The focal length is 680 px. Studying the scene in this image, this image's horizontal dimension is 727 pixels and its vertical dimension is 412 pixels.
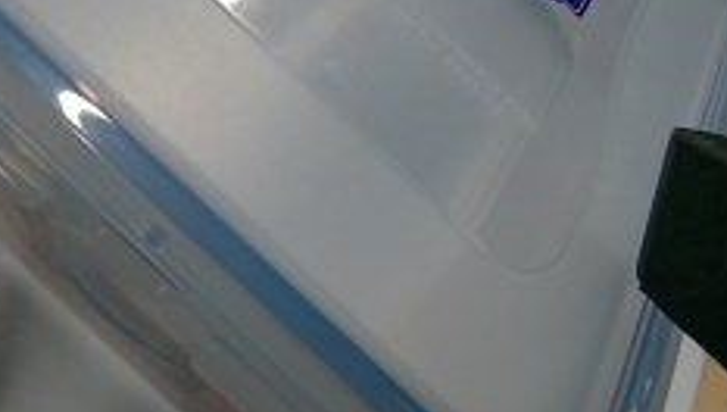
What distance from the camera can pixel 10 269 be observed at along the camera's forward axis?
4.68 inches

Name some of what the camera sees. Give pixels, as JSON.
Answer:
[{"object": "container", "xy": [304, 104]}]

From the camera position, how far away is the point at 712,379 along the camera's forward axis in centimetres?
21.7

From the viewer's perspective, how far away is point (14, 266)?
0.392 feet

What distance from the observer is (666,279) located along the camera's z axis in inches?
3.65
